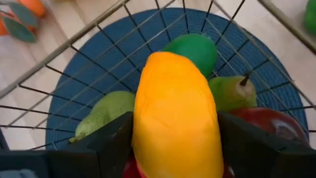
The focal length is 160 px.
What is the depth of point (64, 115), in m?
0.241
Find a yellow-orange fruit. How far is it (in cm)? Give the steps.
Position in the image: (176, 118)
Opposite edges: (134, 114), (217, 114)
Span in pixels = 217 - 134 = 83 px
Real span: about 4.9 cm
Distance from the camera = focal length * real span / span in pixels = 160 * 4.9 / 83 = 9.4 cm
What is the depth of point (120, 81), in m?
0.247
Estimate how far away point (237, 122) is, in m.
0.085
